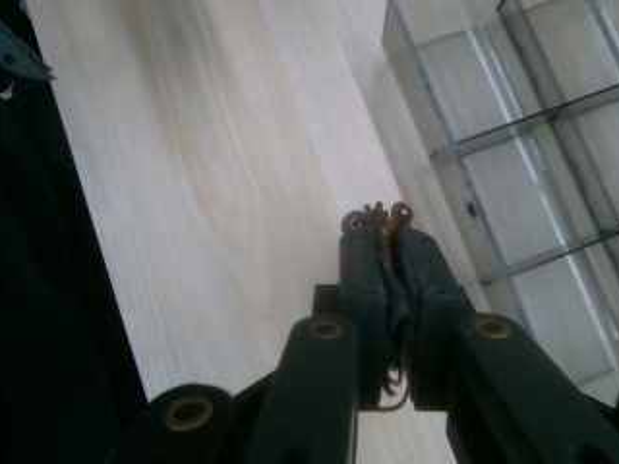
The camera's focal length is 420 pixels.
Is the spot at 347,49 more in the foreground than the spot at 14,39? no
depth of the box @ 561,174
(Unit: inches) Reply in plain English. From the viewpoint of this photo, the box @ 561,174 is 8 inches away.
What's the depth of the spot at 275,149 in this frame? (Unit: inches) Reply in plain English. From the viewpoint of this photo, the spot at 275,149 is 8 inches away.
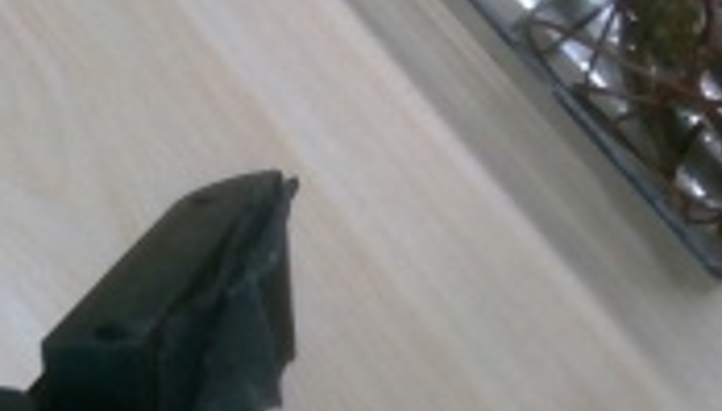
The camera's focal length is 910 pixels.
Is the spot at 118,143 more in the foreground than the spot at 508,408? no
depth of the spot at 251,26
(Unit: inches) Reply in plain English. From the viewpoint of this photo, the spot at 251,26 is 8 inches away.
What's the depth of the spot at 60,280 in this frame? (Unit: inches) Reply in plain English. From the viewpoint of this photo, the spot at 60,280 is 8 inches away.
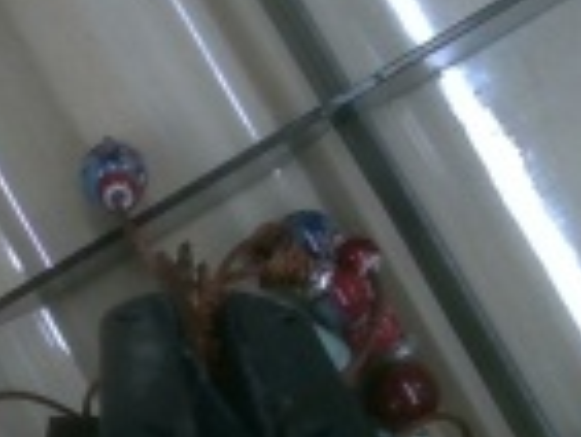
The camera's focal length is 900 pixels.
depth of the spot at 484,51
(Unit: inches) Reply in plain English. From the viewpoint of this photo, the spot at 484,51 is 6 inches away.
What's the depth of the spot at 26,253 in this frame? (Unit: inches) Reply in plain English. From the viewpoint of this photo, the spot at 26,253 is 6 inches away.
